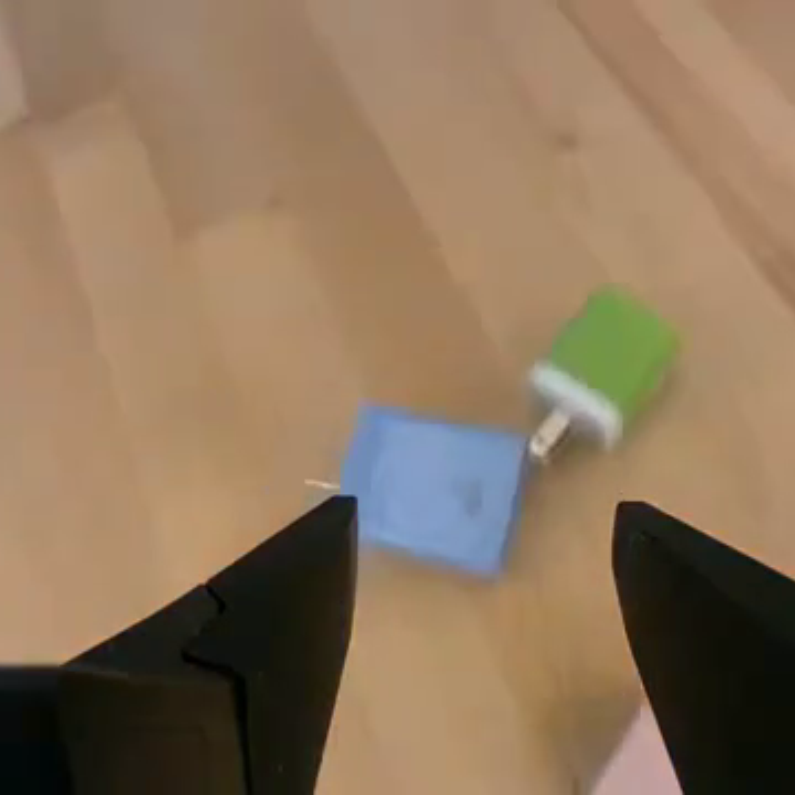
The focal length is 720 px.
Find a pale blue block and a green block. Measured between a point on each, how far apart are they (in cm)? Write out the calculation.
Pale blue block: at (433, 473), depth ≈ 22.4 cm
Green block: at (599, 374), depth ≈ 21.6 cm
Difference across the image ≈ 5.9 cm
Depth difference = 22.4 − 21.6 = 0.8 cm
Distance = √(difference across the image² + depth difference²) = √(5.9² + 0.8²) = 6.0 cm
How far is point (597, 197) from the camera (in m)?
0.27
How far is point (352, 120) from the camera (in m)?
0.31
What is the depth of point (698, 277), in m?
0.25
